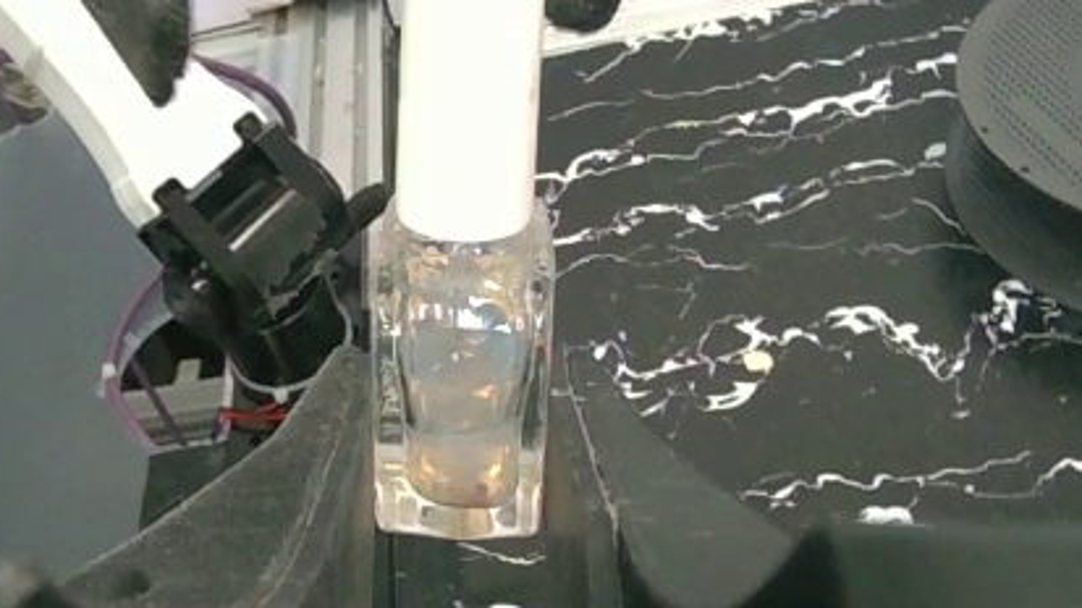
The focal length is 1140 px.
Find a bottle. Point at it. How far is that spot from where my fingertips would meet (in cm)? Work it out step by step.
Where the fingertips would meet: at (426, 356), depth ≈ 14.9 cm
Bottle: at (454, 339), depth ≈ 12.6 cm
Ahead = object depth − fingertip depth = 12.6 − 14.9 = -2.3 cm
Right of the fingertips ≈ 0.4 cm
Down from the fingertips ≈ -0.5 cm
Total distance = √(ahead² + right² + down²) = √((-2.3)² + 0.4² + (-0.5)²) = 2.4 cm
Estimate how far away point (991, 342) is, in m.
0.528
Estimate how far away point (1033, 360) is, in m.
0.519
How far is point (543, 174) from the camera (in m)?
0.664
